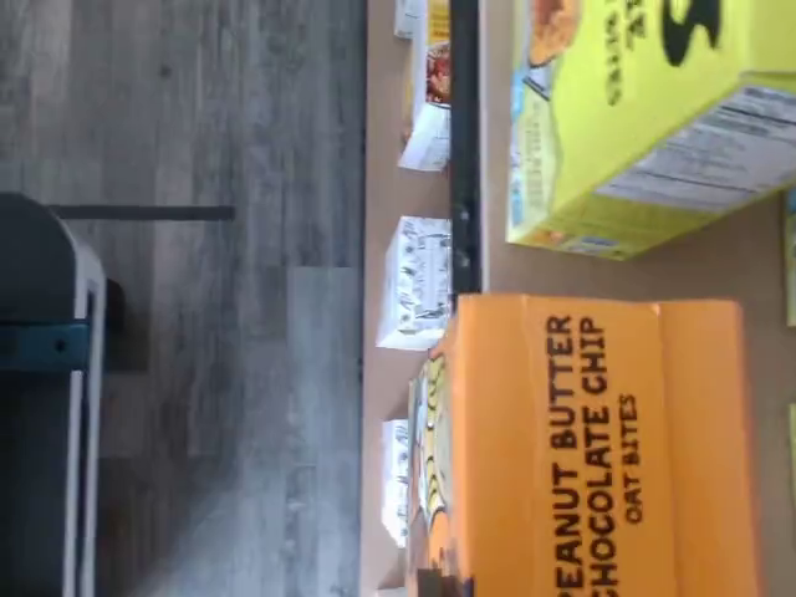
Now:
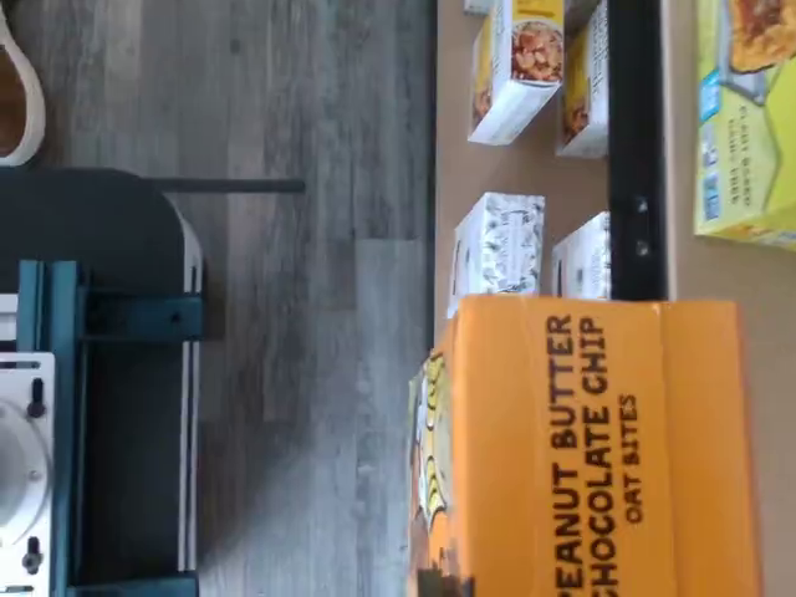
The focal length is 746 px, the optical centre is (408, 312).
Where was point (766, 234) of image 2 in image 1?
[571, 240]
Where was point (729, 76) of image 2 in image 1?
[528, 72]
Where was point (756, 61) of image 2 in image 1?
[545, 53]
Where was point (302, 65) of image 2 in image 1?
[233, 91]
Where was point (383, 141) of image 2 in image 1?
[316, 167]
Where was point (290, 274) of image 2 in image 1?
[218, 302]
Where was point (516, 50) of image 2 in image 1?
[432, 73]
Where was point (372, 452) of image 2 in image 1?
[302, 487]
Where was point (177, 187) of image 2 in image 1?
[101, 214]
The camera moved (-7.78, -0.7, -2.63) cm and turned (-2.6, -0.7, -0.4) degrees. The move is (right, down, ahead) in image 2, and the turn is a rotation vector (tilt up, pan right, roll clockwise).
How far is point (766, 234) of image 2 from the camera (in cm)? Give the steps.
Same point in image 1: (571, 240)
Lens distortion: small
With the camera's turn undone = (571, 240) rotated by (2.6, 0.7, 0.4) degrees = (582, 207)
Disparity in x = 582 − 766 = -184 px
Pixels from centre = 582 − 408 = 174 px
Depth = (focal length × move right − pixels from centre × move ahead) / disparity = (746 × (-7.78) − 174 × (-2.63)) / (-184) = (-5803.88 − (-457.62)) / (-184) = -5346.26 / (-184) = 29.1 cm
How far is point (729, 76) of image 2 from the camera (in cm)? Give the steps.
Same point in image 1: (528, 72)
Lens distortion: small
With the camera's turn undone = (528, 72) rotated by (2.6, 0.7, 0.4) degrees = (541, 34)
Disparity in x = 541 − 729 = -188 px
Pixels from centre = 541 − 408 = 133 px
Depth = (focal length × move right − pixels from centre × move ahead) / disparity = (746 × (-7.78) − 133 × (-2.63)) / (-188) = (-5803.88 − (-349.79)) / (-188) = -5454.09 / (-188) = 29.0 cm
